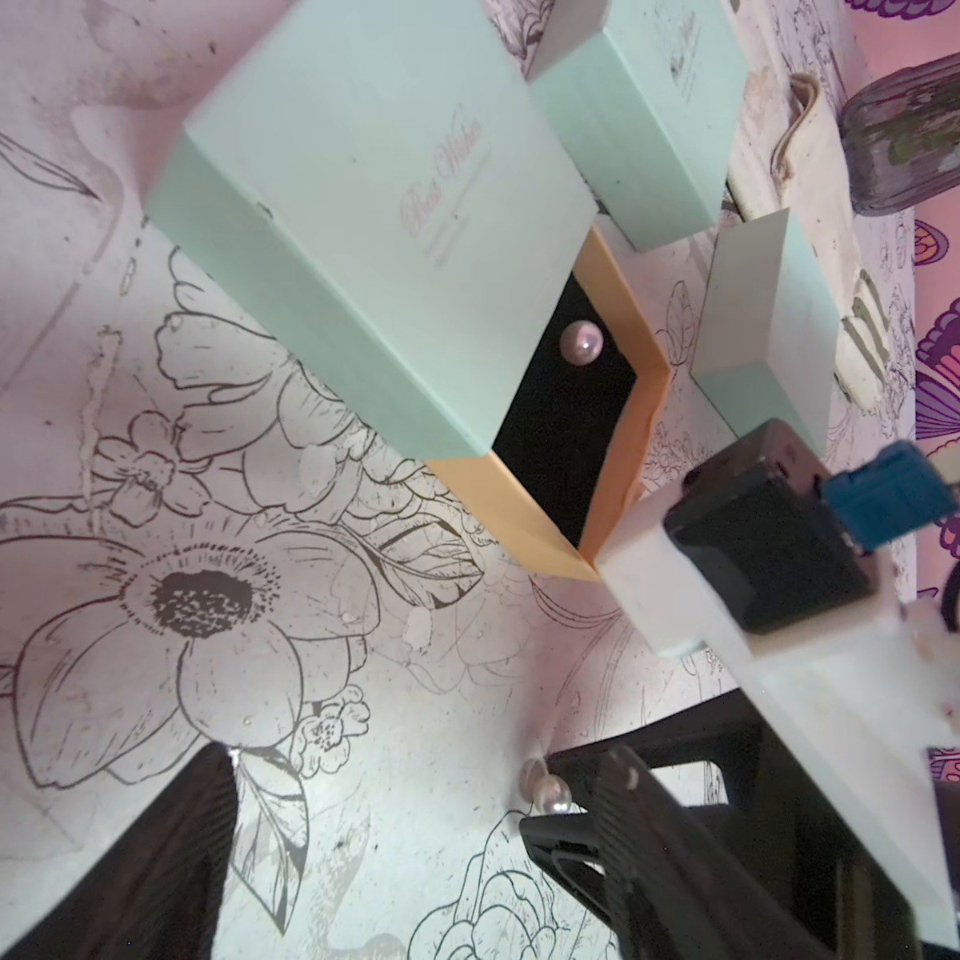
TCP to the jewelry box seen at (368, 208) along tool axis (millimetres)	68
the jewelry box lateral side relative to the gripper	left
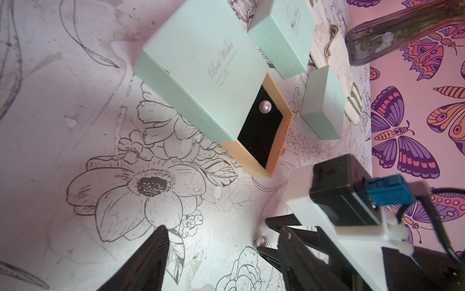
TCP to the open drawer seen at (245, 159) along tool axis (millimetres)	81
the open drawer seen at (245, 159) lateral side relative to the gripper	right
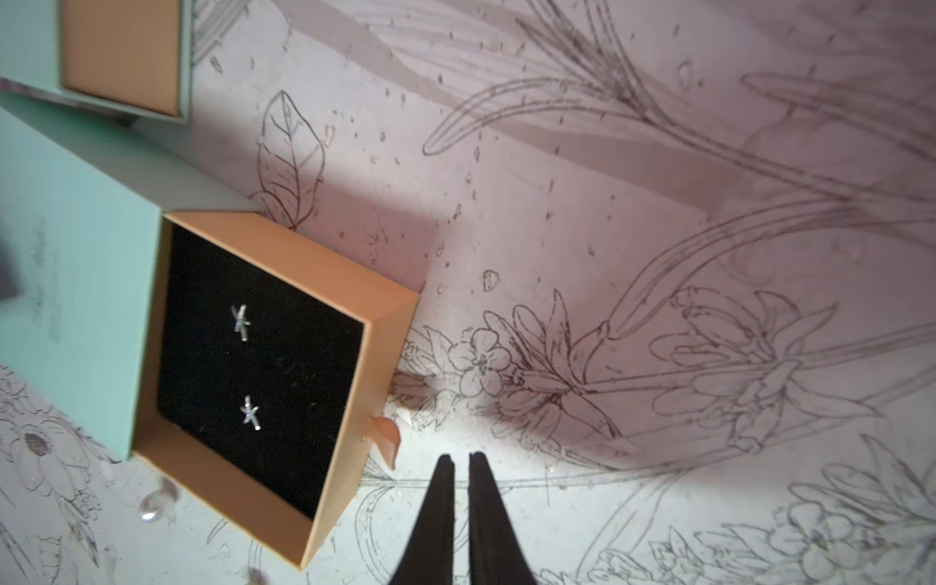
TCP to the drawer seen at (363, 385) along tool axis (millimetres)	8
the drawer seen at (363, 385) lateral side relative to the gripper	left
